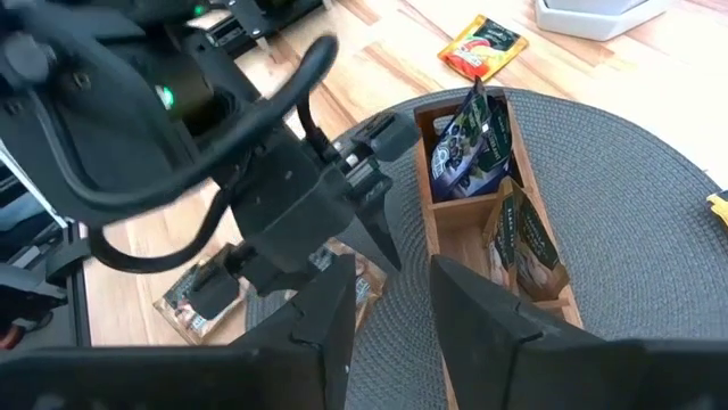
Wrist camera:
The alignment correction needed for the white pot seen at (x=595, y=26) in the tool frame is 8 inches to the right and 4 inches up.
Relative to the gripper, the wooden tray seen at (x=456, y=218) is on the right.
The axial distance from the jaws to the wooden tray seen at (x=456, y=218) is 6 inches.
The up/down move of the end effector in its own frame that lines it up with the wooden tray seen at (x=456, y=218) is 2 inches down.
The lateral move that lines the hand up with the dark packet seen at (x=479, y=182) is 3 inches to the right.
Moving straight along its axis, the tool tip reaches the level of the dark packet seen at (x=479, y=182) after 6 inches.
